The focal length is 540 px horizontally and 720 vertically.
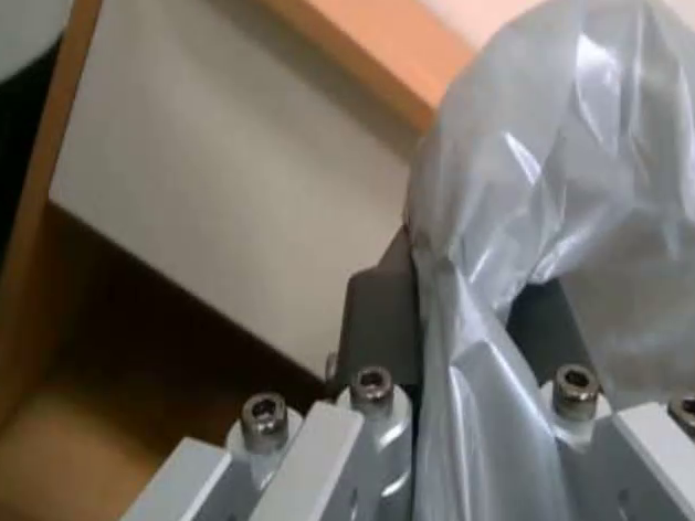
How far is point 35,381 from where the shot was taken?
1.629 feet

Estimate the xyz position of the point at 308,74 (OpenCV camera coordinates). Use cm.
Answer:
(-2.0, -7.5, 29.0)

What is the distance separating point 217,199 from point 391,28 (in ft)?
0.46

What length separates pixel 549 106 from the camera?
115 millimetres

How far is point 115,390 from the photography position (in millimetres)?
545

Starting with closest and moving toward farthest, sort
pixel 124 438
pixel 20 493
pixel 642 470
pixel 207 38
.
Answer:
1. pixel 642 470
2. pixel 207 38
3. pixel 20 493
4. pixel 124 438

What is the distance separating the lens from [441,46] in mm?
446

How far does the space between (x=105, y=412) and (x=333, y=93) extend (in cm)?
36.1

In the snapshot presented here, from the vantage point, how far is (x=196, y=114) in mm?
305

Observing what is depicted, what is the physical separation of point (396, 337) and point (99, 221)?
0.906 feet

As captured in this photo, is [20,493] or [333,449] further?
[20,493]

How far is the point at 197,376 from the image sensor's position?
1.998ft

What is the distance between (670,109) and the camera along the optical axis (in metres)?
0.12

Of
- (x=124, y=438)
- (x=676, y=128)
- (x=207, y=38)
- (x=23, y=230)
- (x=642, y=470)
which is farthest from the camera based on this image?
(x=124, y=438)

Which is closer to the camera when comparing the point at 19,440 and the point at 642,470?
the point at 642,470

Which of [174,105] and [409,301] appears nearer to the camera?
[409,301]

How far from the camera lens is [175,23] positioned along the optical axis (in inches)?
11.34

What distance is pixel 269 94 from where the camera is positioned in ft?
0.97

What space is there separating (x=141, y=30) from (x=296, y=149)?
0.301 ft

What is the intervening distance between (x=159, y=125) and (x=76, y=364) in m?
0.30

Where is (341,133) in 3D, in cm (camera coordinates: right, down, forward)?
(-0.2, -5.3, 30.1)

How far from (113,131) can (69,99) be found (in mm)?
25

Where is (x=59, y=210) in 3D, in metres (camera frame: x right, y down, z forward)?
(-0.181, -0.024, 0.358)
